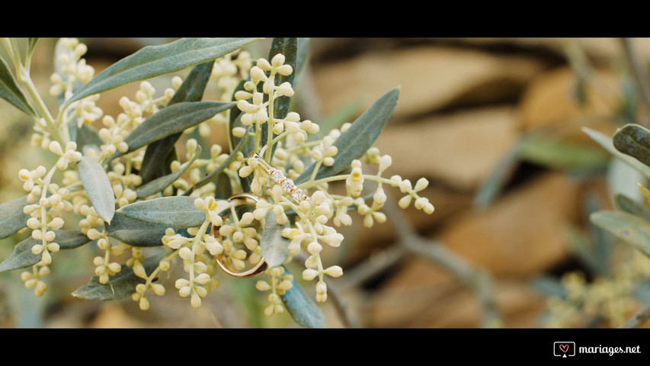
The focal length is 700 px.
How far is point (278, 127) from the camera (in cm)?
15.6
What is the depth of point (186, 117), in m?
0.174
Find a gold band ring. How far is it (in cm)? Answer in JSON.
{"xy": [220, 256], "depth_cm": 17.1}
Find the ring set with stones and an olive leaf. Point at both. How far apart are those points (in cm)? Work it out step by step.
Ring set with stones: pixel (281, 179), depth ≈ 16.0 cm
Olive leaf: pixel (159, 62), depth ≈ 17.1 cm
Difference across the image ≈ 4.1 cm
Depth difference = 17.1 − 16.0 = 1.1 cm
Total distance = √(difference across the image² + depth difference²) = √(4.1² + 1.1²) = 4.2 cm
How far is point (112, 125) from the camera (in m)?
0.179
